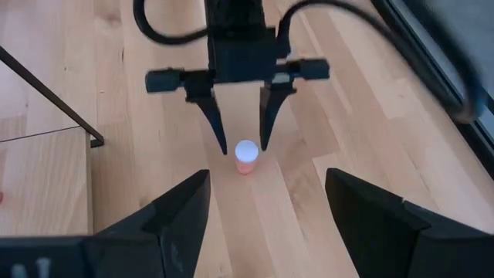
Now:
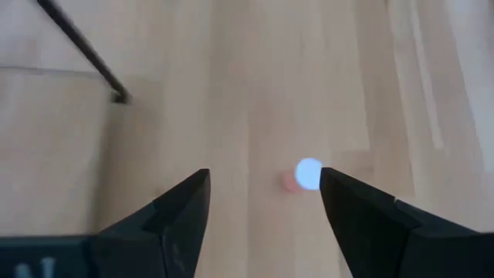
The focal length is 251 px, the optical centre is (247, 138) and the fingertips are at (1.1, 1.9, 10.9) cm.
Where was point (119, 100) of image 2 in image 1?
[96, 144]
